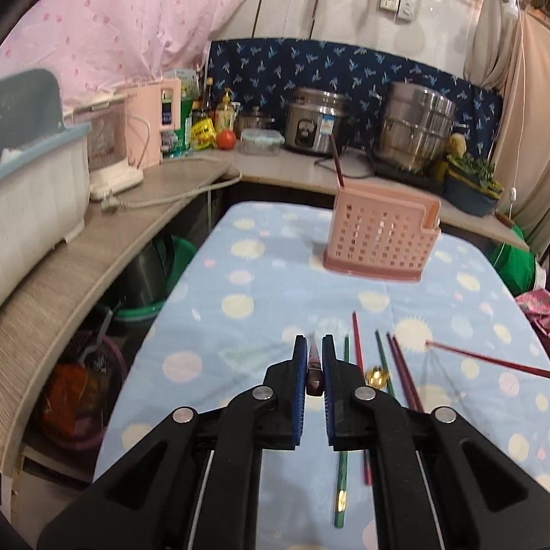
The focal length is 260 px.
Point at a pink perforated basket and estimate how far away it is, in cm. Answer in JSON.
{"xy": [385, 232], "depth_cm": 39.4}
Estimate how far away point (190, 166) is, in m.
0.584
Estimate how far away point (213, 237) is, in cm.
47.3
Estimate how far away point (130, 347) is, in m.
0.479
